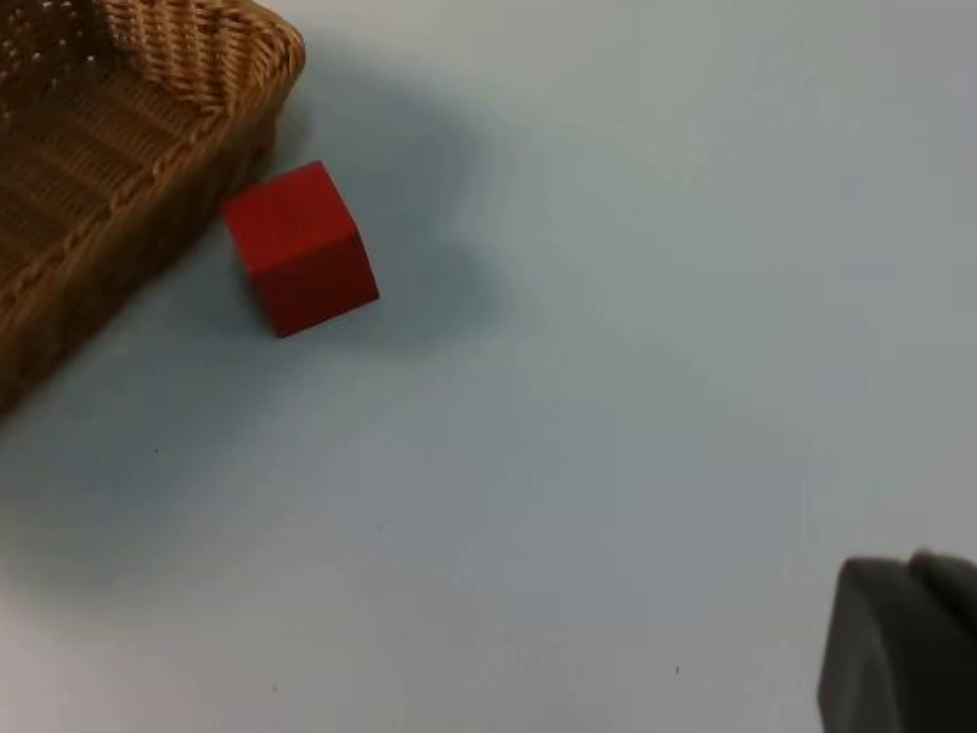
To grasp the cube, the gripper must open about 4.8 cm.
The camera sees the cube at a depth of 44.8 cm.
